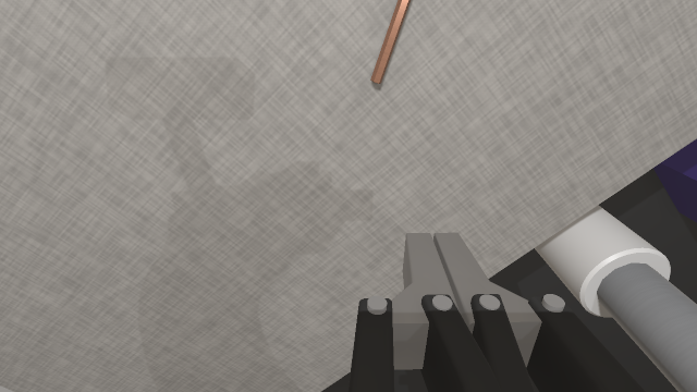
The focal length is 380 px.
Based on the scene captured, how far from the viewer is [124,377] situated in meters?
0.432

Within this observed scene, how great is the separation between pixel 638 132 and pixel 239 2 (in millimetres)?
341

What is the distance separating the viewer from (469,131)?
0.317 metres

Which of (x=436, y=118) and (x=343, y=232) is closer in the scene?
(x=436, y=118)

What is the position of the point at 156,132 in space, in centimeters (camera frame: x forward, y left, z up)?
(30.4, 15.4, 5.1)

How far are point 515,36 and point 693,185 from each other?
1209 mm

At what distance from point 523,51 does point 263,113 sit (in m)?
0.207

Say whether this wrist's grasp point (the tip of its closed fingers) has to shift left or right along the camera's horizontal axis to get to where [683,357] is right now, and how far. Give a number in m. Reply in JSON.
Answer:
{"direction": "right", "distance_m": 0.229}

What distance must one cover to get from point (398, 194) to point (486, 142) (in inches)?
3.44

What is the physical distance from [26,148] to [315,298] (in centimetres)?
28.2

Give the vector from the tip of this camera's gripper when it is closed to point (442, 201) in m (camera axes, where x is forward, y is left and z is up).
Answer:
(0.225, -0.060, 0.013)

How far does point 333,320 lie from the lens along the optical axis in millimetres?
408

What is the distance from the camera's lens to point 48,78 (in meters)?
0.281

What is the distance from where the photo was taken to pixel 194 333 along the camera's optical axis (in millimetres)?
407

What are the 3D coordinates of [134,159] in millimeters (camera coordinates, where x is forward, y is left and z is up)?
(313, 177, 30)

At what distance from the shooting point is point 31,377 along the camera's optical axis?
424 mm

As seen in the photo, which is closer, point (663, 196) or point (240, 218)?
point (240, 218)

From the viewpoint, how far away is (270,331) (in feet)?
1.348

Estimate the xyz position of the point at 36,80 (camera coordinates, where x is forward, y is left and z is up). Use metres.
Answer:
(0.281, 0.232, 0.086)

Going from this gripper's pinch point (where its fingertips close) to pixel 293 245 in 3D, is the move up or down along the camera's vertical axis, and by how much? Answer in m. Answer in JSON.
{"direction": "down", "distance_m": 0.029}

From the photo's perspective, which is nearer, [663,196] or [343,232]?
[343,232]

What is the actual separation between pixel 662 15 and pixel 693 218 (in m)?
1.377

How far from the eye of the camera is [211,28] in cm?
27.1

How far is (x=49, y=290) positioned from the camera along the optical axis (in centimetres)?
37.0

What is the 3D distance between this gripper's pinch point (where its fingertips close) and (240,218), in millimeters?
255
